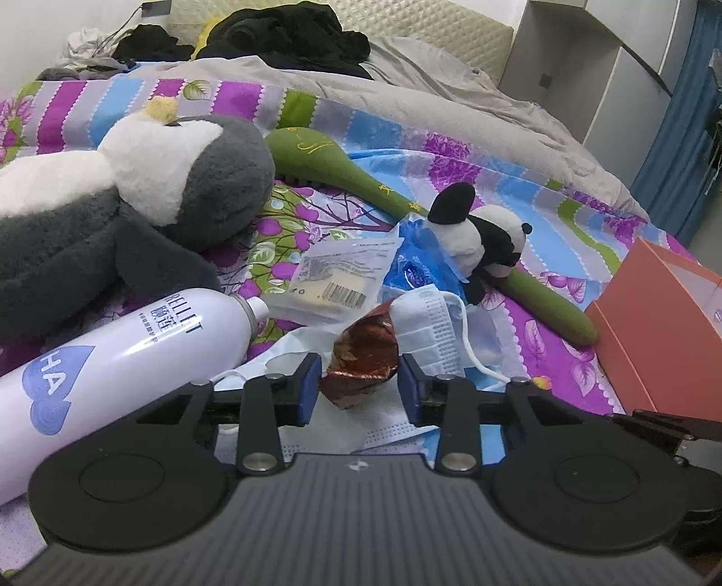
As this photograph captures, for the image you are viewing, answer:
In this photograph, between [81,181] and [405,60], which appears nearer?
[81,181]

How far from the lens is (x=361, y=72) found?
70.5cm

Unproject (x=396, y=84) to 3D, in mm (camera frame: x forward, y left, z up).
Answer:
(743, -91, 504)

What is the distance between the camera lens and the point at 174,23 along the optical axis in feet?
3.562

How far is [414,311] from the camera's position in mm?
189

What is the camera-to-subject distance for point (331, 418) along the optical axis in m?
0.169

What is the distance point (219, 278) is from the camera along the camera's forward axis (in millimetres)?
228

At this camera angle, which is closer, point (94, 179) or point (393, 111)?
point (94, 179)

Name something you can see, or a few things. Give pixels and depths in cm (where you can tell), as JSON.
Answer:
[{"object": "crumpled red-brown foil wrapper", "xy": [366, 356], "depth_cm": 16.1}, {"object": "small plush panda", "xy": [483, 239], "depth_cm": 25.4}, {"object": "blue packet", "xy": [415, 266], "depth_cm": 22.3}, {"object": "orange open box", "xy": [654, 329]}, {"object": "white spray bottle", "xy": [118, 361], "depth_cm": 12.6}, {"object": "long green plush stick", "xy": [555, 311], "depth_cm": 28.3}]

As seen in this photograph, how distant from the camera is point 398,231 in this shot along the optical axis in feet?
0.947

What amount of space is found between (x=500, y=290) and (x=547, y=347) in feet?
0.234

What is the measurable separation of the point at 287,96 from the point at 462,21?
1.580 m

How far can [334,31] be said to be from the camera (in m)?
0.722

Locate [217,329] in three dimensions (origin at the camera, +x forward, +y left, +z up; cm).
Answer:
(16.8, 7.6, -2.4)

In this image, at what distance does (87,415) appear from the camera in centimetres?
10.7

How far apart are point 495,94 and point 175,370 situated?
1.006 metres

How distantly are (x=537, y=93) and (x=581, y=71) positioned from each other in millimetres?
354

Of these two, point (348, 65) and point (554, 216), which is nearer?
point (554, 216)
